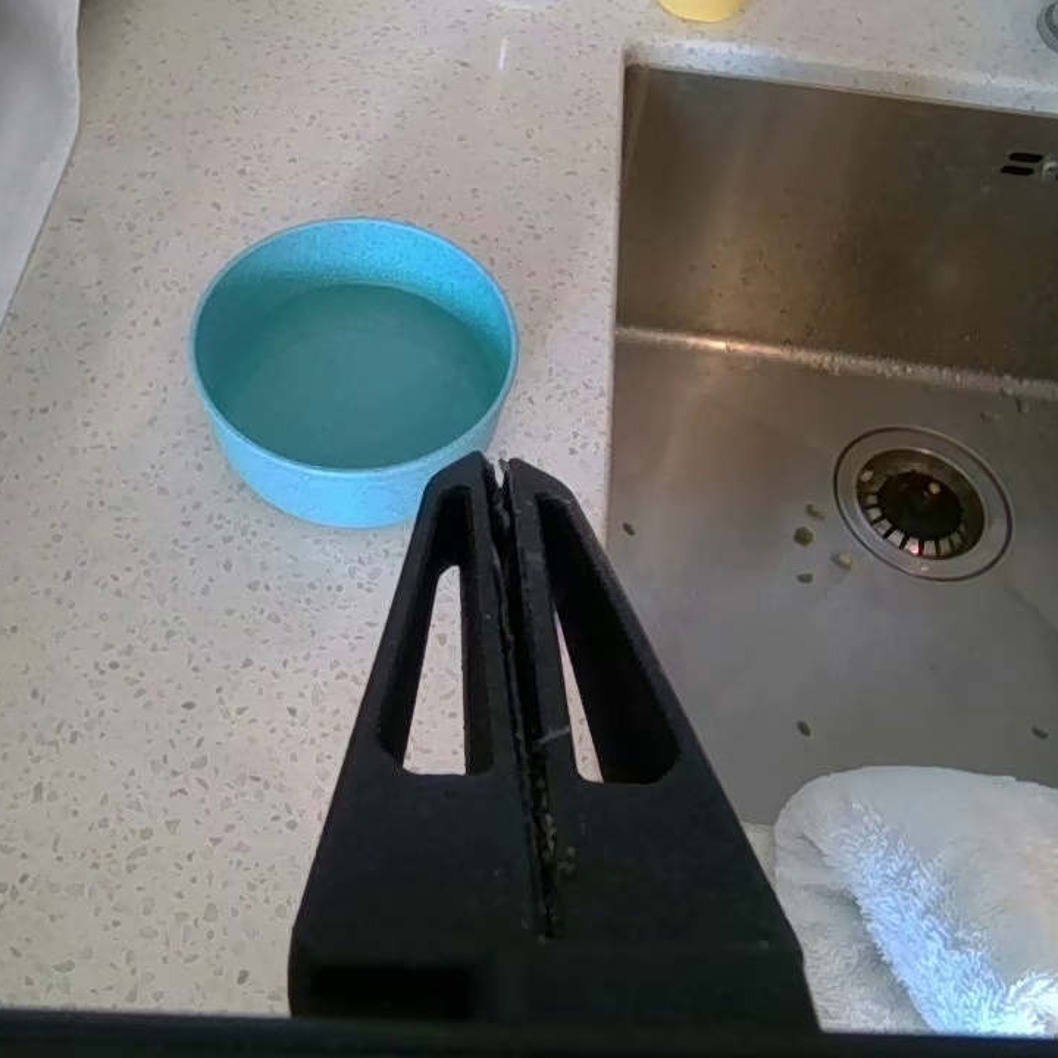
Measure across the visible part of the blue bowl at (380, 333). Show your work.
Actual size: about 11.9 cm
Edge pixels: (235, 470), (465, 253)
Size in the image = sqrt((465 - 235)^2 + (470 - 253)^2) = 316 px
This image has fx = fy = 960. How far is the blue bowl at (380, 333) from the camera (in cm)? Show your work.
Depth = focal length * actual size / size in the image = 960 * 11.9 / 316 = 36.2 cm
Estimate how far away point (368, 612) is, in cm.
33.6
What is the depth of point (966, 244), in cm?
51.8
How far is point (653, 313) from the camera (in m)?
0.578
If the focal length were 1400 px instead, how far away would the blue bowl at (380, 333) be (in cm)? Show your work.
Depth = focal length * actual size / size in the image = 1400 * 11.9 / 316 = 52.7 cm
